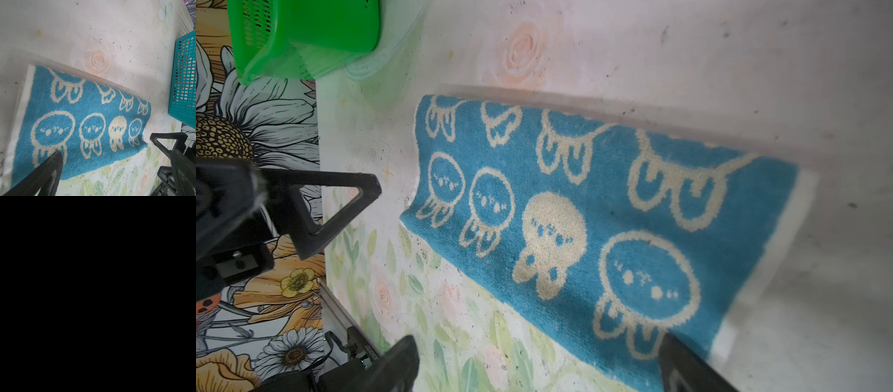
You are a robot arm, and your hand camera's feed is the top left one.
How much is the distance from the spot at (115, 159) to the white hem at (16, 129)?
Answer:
15.6 cm
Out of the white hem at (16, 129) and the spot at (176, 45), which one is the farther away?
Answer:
the spot at (176, 45)
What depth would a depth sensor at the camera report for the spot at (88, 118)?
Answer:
18.2 cm
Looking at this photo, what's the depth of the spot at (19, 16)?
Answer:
13.3 cm
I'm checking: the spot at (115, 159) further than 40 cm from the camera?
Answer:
nope
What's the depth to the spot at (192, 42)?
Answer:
30.9 cm
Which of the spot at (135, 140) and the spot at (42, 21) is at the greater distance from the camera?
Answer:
the spot at (135, 140)
